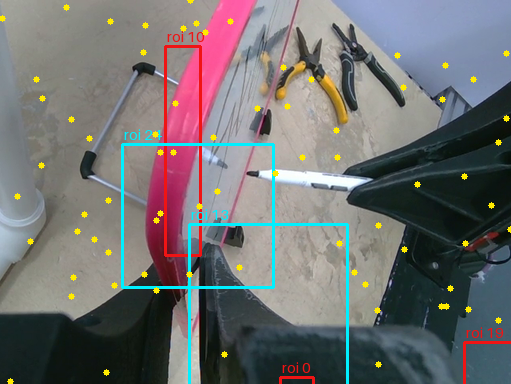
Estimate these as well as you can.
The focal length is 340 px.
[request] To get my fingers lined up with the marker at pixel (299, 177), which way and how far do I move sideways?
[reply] right: 6.0 centimetres
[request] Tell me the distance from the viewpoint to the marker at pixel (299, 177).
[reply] about 20.2 centimetres
